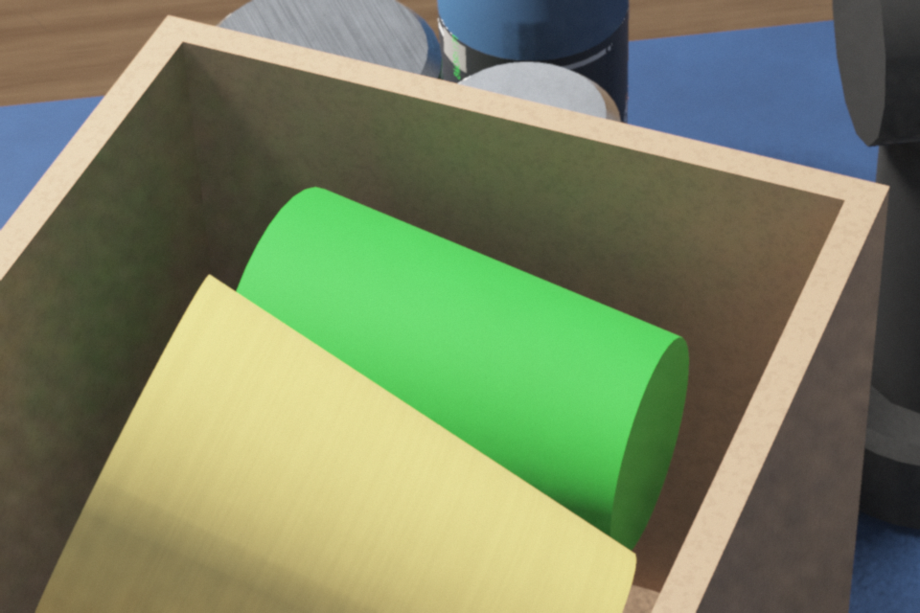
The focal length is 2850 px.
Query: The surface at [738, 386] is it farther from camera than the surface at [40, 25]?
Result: no
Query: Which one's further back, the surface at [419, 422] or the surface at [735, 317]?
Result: the surface at [735, 317]
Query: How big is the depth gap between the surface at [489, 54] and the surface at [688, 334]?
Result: 12.2 centimetres
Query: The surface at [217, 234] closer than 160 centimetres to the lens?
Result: yes
